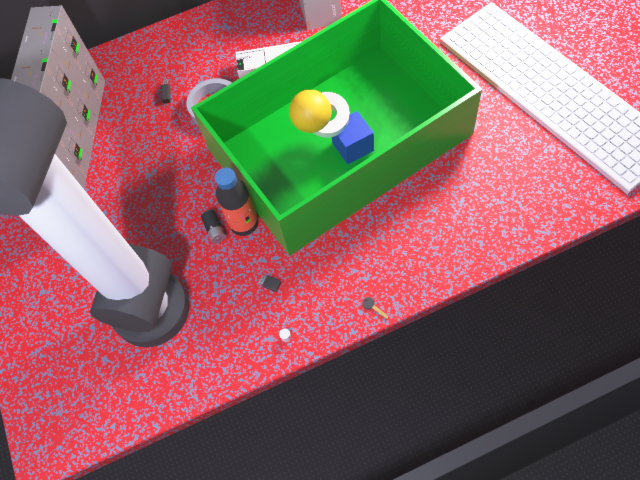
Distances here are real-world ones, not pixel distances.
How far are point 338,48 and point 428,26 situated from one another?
0.668 feet

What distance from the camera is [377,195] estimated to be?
1.10 meters

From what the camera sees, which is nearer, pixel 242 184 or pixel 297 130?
pixel 242 184

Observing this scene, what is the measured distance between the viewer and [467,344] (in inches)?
65.82

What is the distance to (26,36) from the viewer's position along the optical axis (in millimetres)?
1078

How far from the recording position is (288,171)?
114.2cm

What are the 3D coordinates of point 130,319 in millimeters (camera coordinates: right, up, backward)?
(-264, -111, -935)

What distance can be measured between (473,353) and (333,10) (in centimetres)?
89.3

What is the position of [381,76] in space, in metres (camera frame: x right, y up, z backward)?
(0.112, 0.297, -1.215)

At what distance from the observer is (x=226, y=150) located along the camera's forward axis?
1.03 meters

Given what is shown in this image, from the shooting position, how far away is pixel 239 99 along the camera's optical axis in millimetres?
1119

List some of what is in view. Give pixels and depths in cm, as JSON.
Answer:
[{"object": "battery", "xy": [213, 226], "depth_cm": 108.1}, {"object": "bottle", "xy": [235, 202], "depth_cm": 100.5}]

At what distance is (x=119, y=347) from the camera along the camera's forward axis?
103.1 cm

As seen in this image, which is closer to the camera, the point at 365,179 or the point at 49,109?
the point at 49,109

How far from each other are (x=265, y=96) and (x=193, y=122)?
0.494ft

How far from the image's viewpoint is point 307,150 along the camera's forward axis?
115.8 centimetres

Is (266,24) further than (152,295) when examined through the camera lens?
Yes

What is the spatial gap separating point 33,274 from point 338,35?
0.65m
